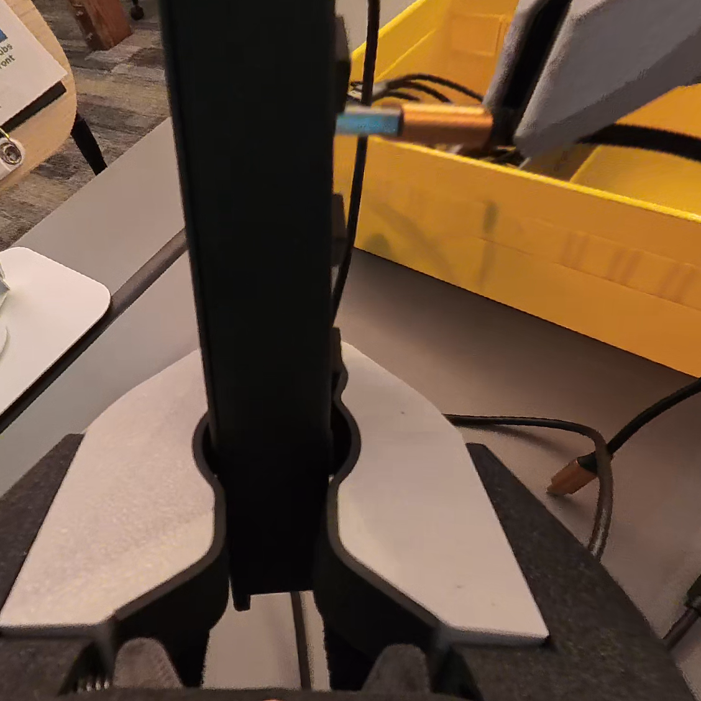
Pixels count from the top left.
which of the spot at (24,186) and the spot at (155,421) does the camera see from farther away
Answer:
the spot at (24,186)
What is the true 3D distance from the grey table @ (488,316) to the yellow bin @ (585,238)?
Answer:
about 83 mm
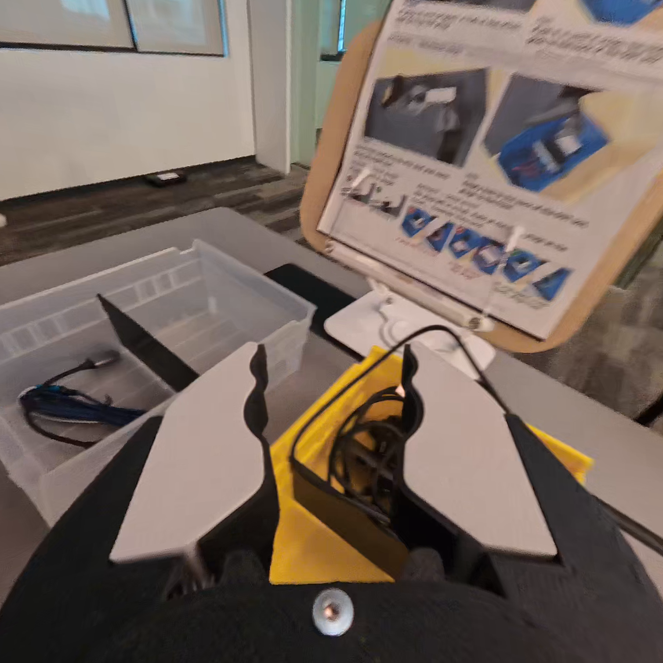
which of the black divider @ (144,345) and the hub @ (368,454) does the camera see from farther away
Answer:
the black divider
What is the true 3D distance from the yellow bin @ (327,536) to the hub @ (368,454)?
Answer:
about 83 mm
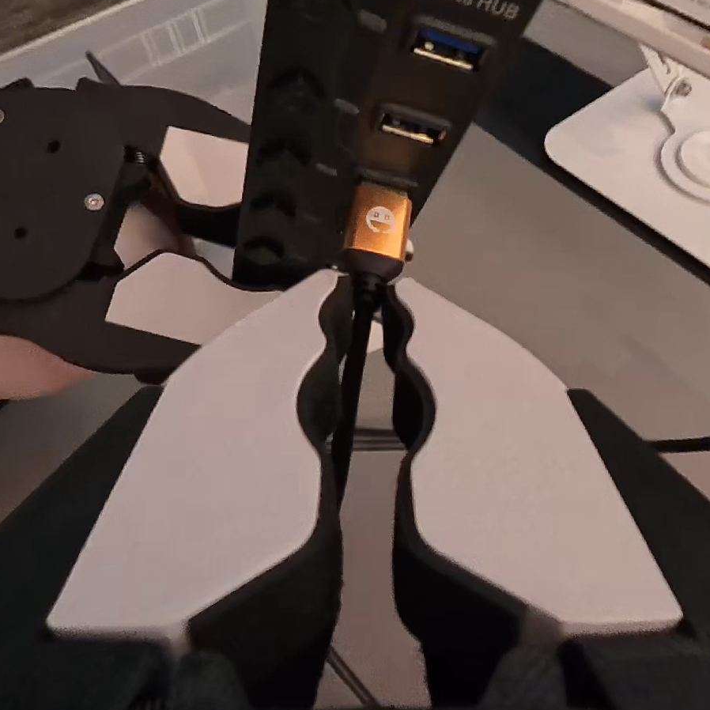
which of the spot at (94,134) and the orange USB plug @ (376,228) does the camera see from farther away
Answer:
the spot at (94,134)
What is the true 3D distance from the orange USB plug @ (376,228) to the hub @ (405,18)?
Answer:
about 45 mm
